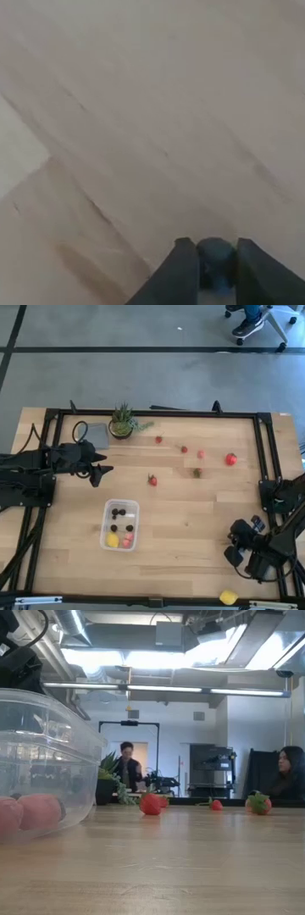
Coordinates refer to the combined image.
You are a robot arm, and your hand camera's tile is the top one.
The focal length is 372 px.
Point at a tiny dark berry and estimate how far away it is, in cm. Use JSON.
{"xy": [214, 251], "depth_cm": 10.6}
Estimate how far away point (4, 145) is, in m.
0.12
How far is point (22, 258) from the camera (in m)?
0.12
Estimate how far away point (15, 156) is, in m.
0.12
